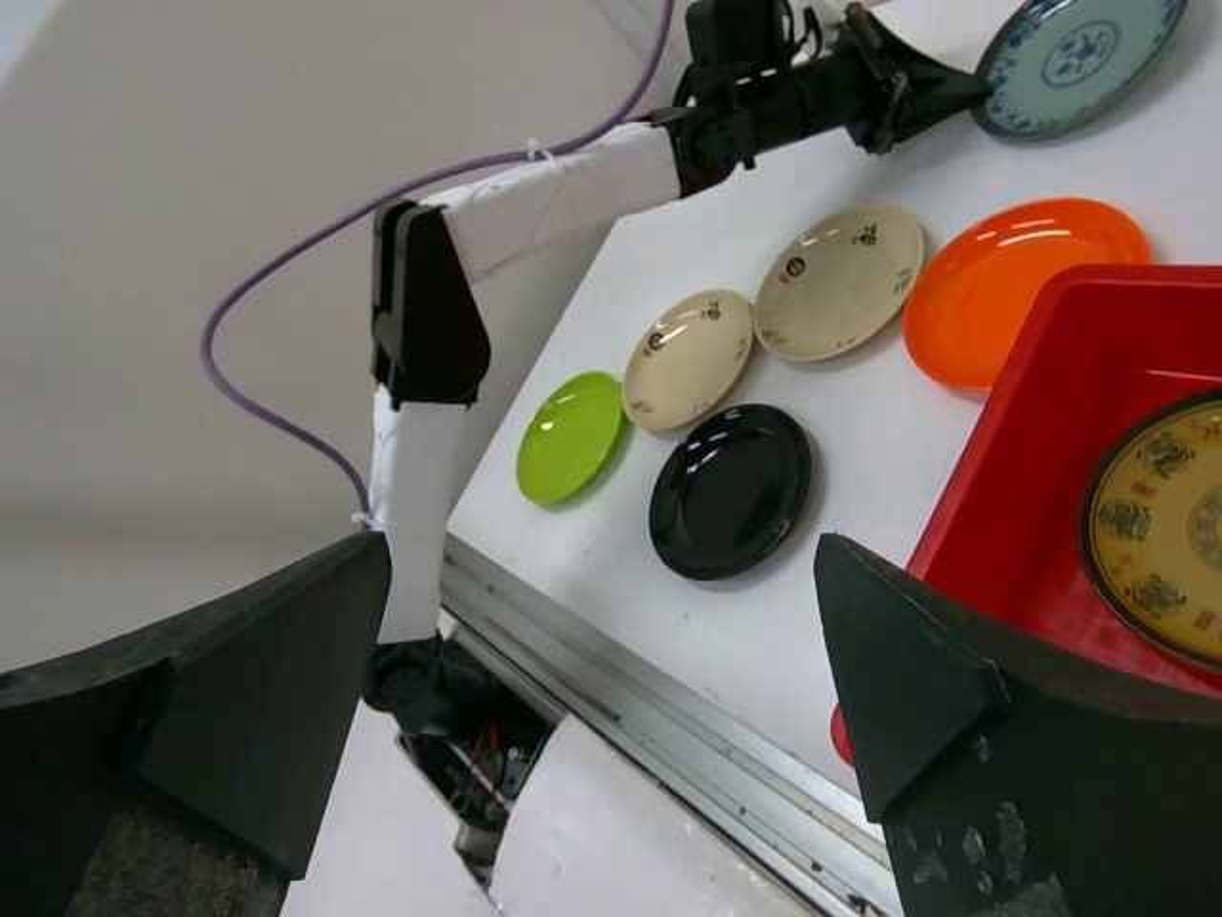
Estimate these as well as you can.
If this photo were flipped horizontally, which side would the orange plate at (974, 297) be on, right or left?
left

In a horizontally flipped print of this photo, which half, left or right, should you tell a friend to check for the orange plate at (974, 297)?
left

